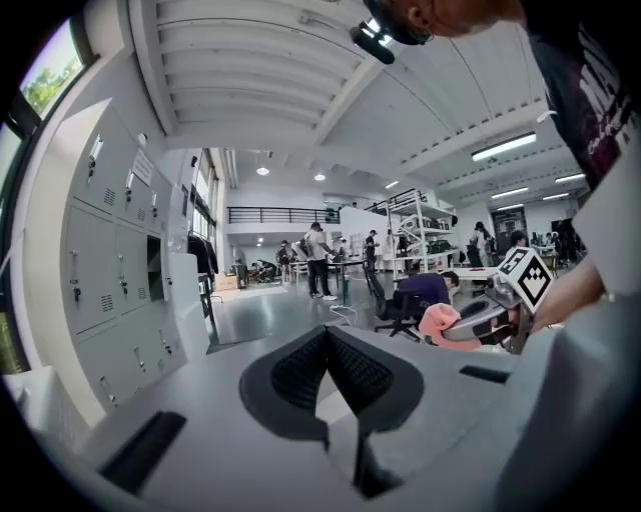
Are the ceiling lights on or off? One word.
on

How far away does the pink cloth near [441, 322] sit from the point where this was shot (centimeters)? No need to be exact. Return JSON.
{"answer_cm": 19}

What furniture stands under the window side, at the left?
a set of lockers

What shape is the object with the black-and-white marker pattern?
a cube

